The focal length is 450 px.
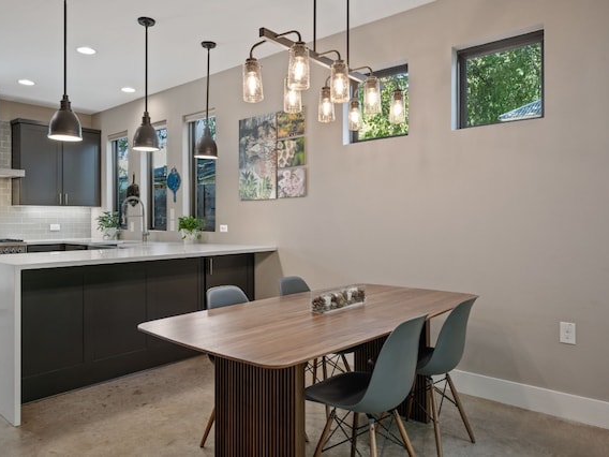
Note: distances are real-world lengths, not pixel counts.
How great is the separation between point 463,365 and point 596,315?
91cm

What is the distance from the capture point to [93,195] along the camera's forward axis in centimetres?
654

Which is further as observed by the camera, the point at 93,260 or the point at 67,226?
the point at 67,226

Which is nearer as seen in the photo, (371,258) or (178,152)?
(371,258)

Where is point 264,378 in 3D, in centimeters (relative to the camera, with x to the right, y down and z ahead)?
(-16, 61, 184)

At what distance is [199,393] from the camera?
3158 millimetres

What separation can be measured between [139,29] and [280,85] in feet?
4.28

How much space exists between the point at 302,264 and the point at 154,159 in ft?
9.47

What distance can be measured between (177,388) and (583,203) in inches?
115

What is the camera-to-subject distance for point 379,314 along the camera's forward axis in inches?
88.7

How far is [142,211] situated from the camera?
232 inches

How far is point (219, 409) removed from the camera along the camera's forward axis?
6.68 ft

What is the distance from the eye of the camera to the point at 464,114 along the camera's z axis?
3313mm

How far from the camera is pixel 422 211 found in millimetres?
3359

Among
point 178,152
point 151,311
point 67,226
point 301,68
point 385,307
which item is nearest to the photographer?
point 301,68

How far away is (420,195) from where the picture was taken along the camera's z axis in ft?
11.0

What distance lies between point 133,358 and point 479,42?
345 centimetres

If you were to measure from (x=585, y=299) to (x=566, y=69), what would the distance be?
1394mm

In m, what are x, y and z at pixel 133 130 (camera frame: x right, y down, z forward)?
(-2.28, -1.31, 6.02)

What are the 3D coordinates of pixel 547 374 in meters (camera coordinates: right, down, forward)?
(1.52, 0.91, 2.86)

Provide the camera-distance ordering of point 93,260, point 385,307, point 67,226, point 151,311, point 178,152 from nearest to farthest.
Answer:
point 385,307
point 93,260
point 151,311
point 178,152
point 67,226

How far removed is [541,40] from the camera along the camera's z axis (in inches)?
118

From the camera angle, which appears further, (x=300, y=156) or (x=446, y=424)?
(x=300, y=156)
